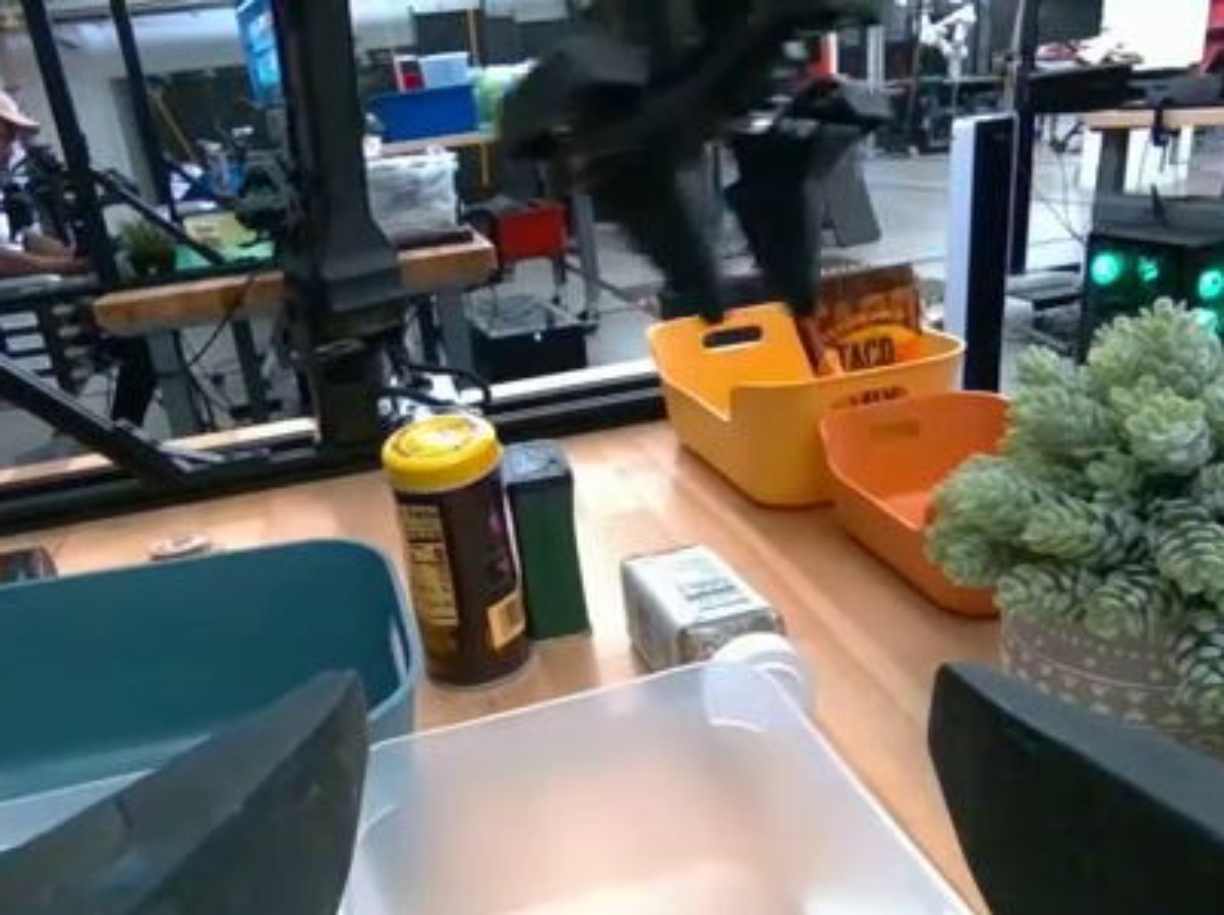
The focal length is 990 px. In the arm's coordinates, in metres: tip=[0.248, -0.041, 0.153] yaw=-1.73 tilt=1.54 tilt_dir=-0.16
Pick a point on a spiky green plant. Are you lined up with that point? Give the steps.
Spiky green plant: at (1191, 523)
Where the gripper would land if lowered straight down: below the picture
Gap right in the picture ≈ 0.165 m
Gap up in the picture ≈ 0.165 m
Picture right, in the arm's axes = (cos(yaw), sin(yaw)) = (cos(-1.73), sin(-1.73)) = (-0.159, -0.987)
Picture up, in the arm's axes = (-sin(yaw), cos(yaw)) = (0.987, -0.159)
Move = gap right × picture right + gap up × picture up = 0.165 × (-0.159, -0.987) + 0.165 × (0.987, -0.159) = (0.137, -0.189) m
Target = tip + move = (0.248, -0.041) + (0.137, -0.189) = (0.385, -0.230) m
Distance to move = √(0.137² + (-0.189)²) = 0.233 m
Lined up (within 0.02 m)? 0.233 ≥ 0.02, so no
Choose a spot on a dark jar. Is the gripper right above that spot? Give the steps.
Dark jar: at (447, 547)
Where the gripper would land if lowered straight down: below the picture
Gap right in the picture ≈ -0.064 m
Gap up in the picture ≈ 0.290 m
Picture right, in the arm's axes = (cos(yaw), sin(yaw)) = (cos(-1.73), sin(-1.73)) = (-0.159, -0.987)
Picture up, in the arm's axes = (-sin(yaw), cos(yaw)) = (0.987, -0.159)
Move = gap right × picture right + gap up × picture up = -0.064 × (-0.159, -0.987) + 0.290 × (0.987, -0.159) = (0.296, 0.017) m
Target = tip + move = (0.248, -0.041) + (0.296, 0.017) = (0.544, -0.024) m
Distance to move = √(0.296² + 0.017²) = 0.296 m
Lined up (within 0.02 m)? 0.296 ≥ 0.02, so no
